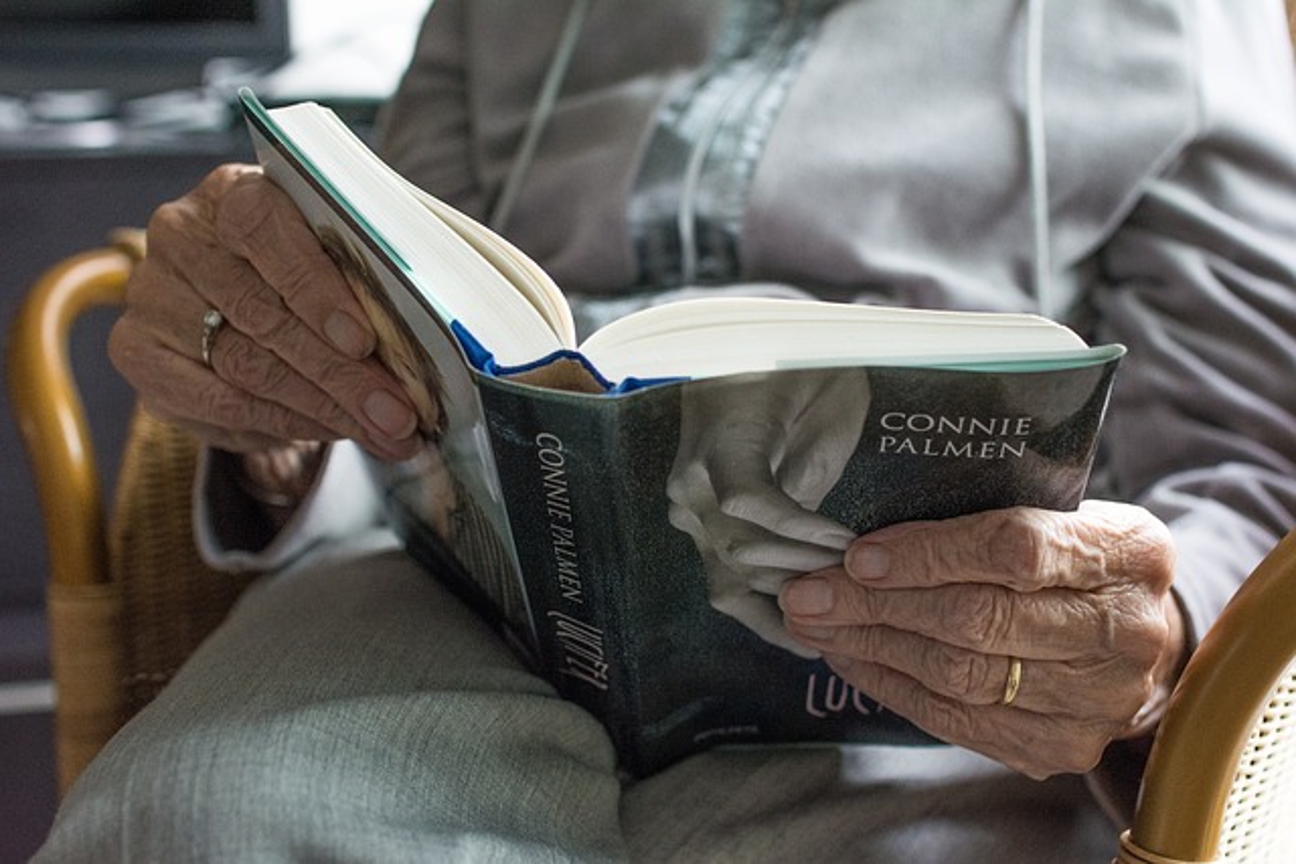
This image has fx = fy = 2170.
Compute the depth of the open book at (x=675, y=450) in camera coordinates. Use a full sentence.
Looking through the camera, the open book at (x=675, y=450) is about 68.2 cm away.

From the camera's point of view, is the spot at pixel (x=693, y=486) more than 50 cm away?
Yes.

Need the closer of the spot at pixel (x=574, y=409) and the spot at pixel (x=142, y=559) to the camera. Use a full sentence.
In the comparison between the spot at pixel (x=574, y=409) and the spot at pixel (x=142, y=559), the closer to the camera is the spot at pixel (x=574, y=409).

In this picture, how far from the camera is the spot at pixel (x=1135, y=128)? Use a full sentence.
Measured from the camera, the spot at pixel (x=1135, y=128) is 92.1 cm away.

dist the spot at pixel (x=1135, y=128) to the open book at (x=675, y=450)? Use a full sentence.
The distance separating the spot at pixel (x=1135, y=128) and the open book at (x=675, y=450) is roughly 33.8 cm.

